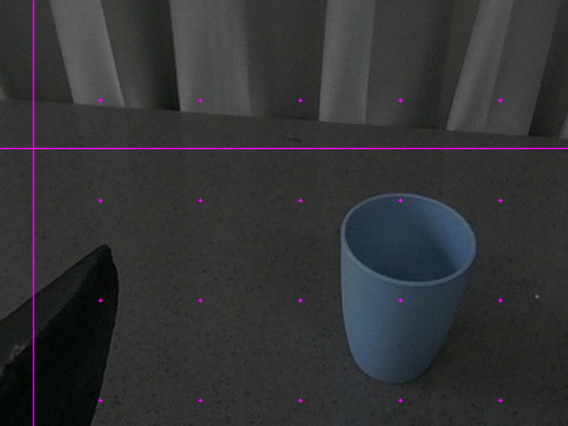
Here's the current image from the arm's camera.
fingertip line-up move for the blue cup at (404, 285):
right 3.8 cm, down 16.6 cm
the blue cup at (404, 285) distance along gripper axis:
17.3 cm
